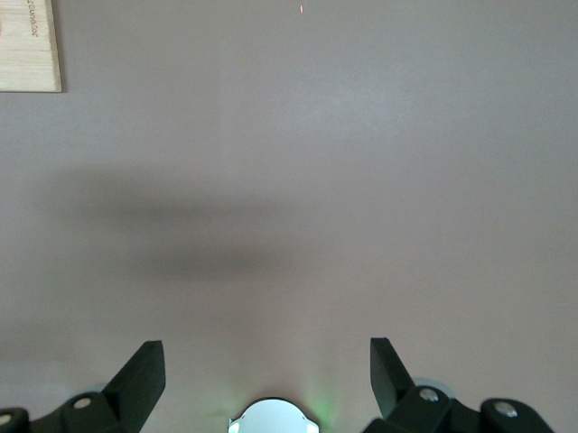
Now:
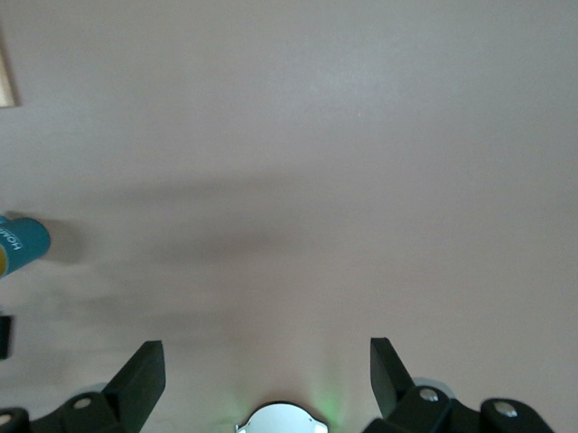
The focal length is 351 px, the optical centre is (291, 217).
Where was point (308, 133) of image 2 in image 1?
[327, 140]
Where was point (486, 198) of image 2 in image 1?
[484, 216]
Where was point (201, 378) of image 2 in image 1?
[201, 367]
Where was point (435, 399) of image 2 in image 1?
on the gripper
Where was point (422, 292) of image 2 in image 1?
[419, 300]
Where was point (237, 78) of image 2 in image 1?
[267, 86]
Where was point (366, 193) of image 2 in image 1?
[375, 201]
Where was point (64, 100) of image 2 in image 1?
[107, 90]
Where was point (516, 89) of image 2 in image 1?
[516, 119]
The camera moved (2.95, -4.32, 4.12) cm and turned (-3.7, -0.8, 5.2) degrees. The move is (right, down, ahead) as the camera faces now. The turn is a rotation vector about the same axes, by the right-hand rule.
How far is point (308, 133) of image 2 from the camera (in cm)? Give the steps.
Match in image 1: (327, 140)
Lens distortion: small
With the camera's turn undone = (327, 140) rotated by (3.7, 0.8, -5.2) degrees = (324, 113)
Disparity in y = 113 − 133 = -20 px
Pixels from centre = 113 − 217 = -104 px
Depth = (focal length × move down − pixels from centre × move ahead) ÷ disparity = (351 × (-4.32) − (-104) × 4.12) ÷ (-20) = (-1516.32 − (-428.48)) ÷ (-20) = -1087.84 ÷ (-20) = 54.4 cm
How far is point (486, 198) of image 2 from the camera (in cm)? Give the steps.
Match in image 1: (484, 216)
Lens distortion: small
With the camera's turn undone = (484, 216) rotated by (3.7, 0.8, -5.2) degrees = (489, 175)
Disparity in y = 175 − 198 = -23 px
Pixels from centre = 175 − 217 = -42 px
Depth = (focal length × move down − pixels from centre × move ahead) ÷ disparity = (351 × (-4.32) − (-42) × 4.12) ÷ (-23) = (-1516.32 − (-173.04)) ÷ (-23) = -1343.28 ÷ (-23) = 58.4 cm
